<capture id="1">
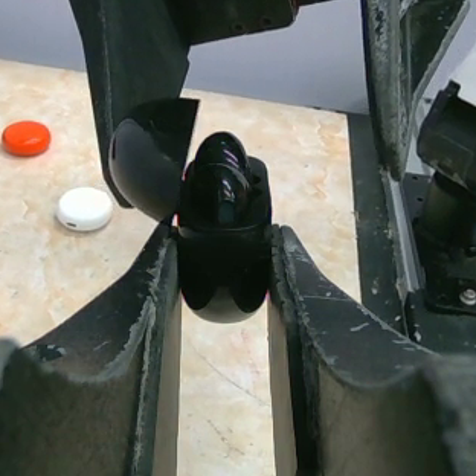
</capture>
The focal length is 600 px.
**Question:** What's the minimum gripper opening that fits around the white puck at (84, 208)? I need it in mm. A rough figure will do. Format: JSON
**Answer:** {"result_mm": 50}

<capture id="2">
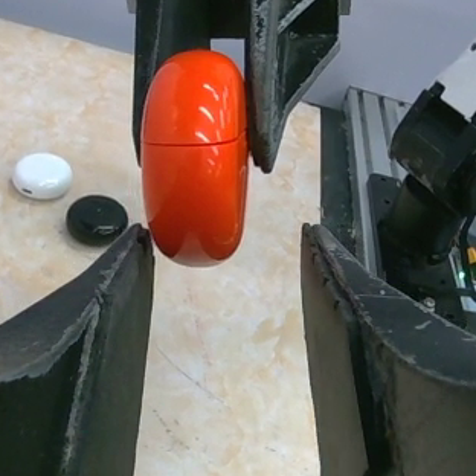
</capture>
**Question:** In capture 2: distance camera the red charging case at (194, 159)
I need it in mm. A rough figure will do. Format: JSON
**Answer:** {"result_mm": 115}

